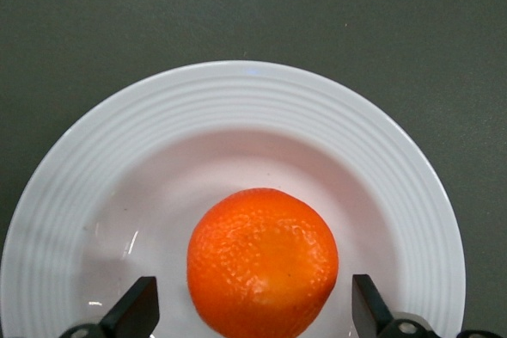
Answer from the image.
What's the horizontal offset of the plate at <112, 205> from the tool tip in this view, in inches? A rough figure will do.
3in to the left, approximately.

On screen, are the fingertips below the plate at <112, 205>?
Yes.

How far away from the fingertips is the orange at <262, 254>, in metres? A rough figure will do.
Distance is 0.05m.

